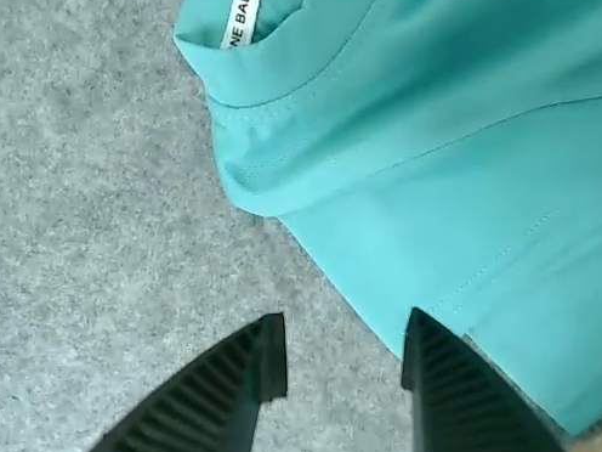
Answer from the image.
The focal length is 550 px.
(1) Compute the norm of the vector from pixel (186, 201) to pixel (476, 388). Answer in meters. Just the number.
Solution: 0.154
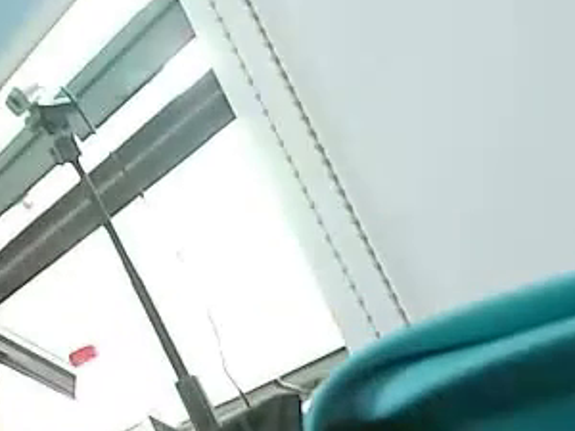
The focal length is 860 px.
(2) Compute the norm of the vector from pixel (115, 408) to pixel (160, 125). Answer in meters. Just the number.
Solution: 0.575
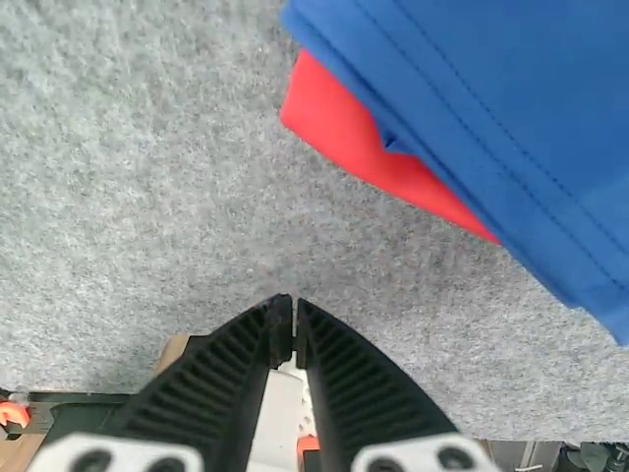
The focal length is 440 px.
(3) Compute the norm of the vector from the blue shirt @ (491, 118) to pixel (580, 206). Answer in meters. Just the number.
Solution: 0.034
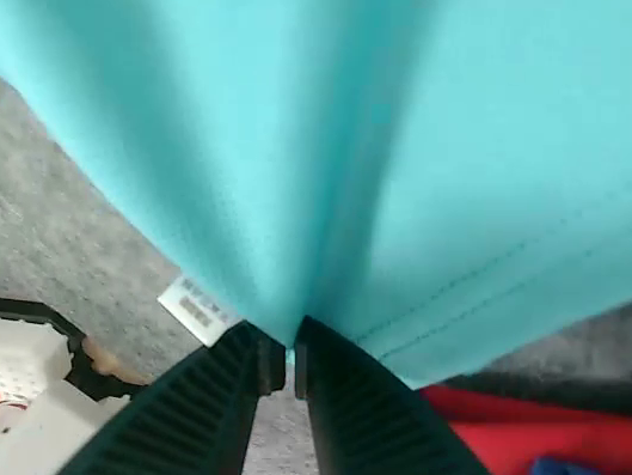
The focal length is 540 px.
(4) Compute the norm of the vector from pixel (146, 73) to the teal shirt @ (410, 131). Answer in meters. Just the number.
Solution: 0.057
